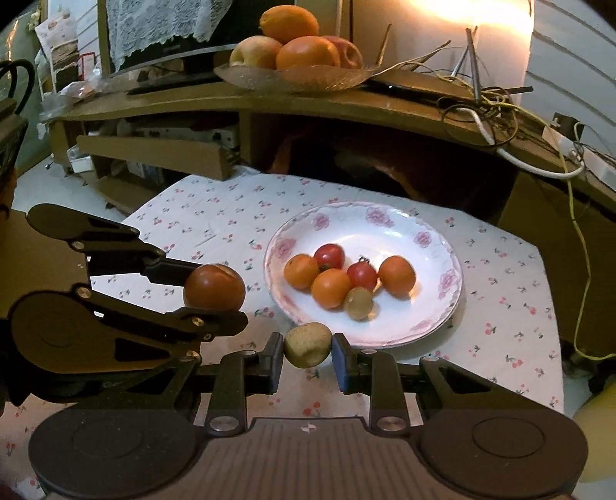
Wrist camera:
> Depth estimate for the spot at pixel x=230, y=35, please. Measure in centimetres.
46.8 cm
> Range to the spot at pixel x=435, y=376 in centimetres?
7.5 cm
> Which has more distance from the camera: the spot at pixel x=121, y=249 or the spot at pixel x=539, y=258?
the spot at pixel x=539, y=258
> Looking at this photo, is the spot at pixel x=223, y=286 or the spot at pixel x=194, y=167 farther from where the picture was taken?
the spot at pixel x=194, y=167
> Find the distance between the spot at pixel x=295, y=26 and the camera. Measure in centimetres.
30.5 cm
